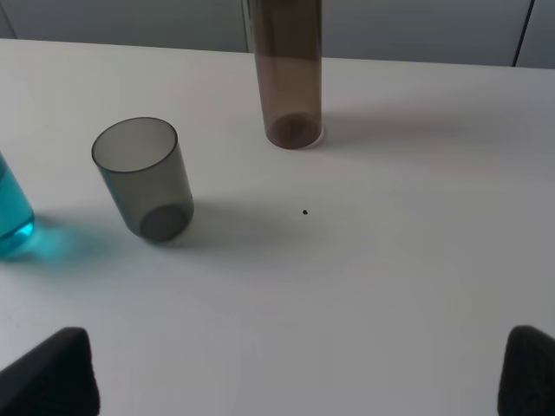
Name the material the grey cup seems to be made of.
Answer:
Translucent plastic or glass
Say the depth of the teal cup at 9,217. Answer in a sentence.
Answer:
The camera sees the teal cup at 9,217 at a depth of 16.1 in.
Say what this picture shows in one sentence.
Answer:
A white tabletop holds a few translucent coloured containers, with dark gripper fingers at the bottom corners.
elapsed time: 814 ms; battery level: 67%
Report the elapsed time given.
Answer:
The elapsed time is 814 ms.
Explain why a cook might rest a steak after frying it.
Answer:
Resting helps the meat hold on to its juices when it is cut.
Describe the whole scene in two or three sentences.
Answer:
A mostly empty white surface has a translucent grey cup, a tall brownish see-through container and part of a bright blue-green one at the left edge. Grey panels run along the back, and two black gripper fingers show in the lower corners. A small dark speck sits near the middle of the surface.
how far away is the teal cup at 9,217 from the grey cup at 146,178
Answer in a sentence.
Answer:
The actual distance between the grey cup at 146,178 and the teal cup at 9,217 is close to 4.9 in.
